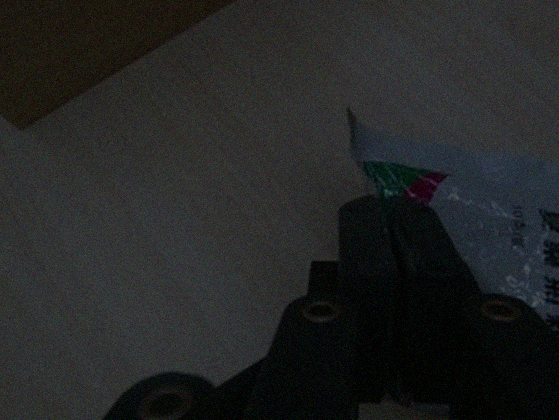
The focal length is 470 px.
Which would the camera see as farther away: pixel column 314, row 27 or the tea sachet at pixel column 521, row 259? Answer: Pixel column 314, row 27.
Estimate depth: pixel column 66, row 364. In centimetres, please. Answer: 12.9 centimeters.
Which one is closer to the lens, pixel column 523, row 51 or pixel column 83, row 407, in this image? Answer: Pixel column 83, row 407.
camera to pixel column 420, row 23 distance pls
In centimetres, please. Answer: 15.7 centimeters.
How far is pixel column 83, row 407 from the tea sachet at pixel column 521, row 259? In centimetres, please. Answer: 11.0 centimeters.
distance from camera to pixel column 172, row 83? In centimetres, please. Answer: 16.3 centimeters.
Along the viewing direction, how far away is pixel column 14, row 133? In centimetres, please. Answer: 16.6 centimeters.
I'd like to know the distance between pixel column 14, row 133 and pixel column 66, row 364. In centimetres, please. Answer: 8.1 centimeters.
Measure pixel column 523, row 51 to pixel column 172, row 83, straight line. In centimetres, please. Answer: 11.6 centimeters.
